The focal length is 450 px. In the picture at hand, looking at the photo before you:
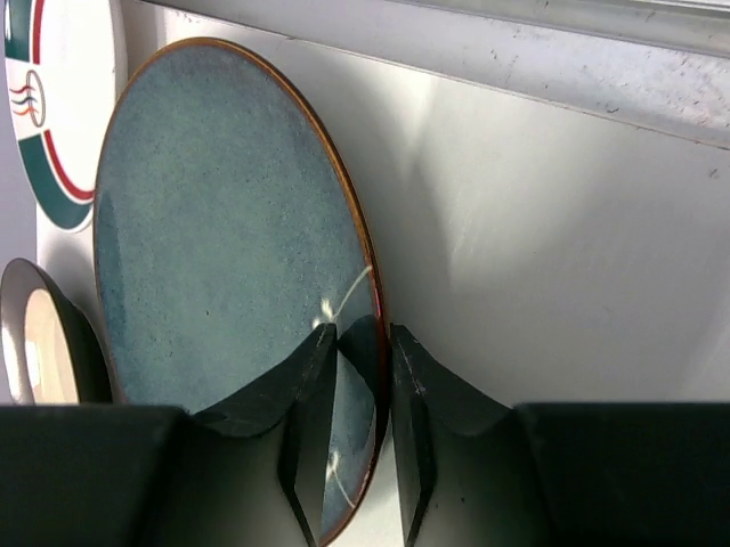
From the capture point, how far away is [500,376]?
13.1 centimetres

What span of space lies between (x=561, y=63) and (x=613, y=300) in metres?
0.061

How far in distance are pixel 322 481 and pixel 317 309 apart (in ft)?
0.196

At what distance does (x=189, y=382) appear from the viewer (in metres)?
0.221

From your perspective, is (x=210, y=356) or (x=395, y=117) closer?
(x=395, y=117)

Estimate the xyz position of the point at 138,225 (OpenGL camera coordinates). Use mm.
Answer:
(-114, 24, -228)

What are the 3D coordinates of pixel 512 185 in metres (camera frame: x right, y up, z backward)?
(0.041, 0.024, -0.122)

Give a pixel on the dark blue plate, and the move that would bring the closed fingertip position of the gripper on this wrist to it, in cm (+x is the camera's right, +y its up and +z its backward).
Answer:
(217, 228), offset (-6.2, 3.9, -4.5)

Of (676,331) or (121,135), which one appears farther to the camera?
(121,135)

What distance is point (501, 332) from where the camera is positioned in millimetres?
129

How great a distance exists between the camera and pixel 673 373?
0.335 feet

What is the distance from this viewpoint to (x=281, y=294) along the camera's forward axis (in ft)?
0.569

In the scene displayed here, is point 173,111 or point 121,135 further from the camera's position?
point 121,135

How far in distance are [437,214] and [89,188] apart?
0.268 m

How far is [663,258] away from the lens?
0.101 meters

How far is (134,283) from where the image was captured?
0.781ft

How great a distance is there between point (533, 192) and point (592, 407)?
95mm

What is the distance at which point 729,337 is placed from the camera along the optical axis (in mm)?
95
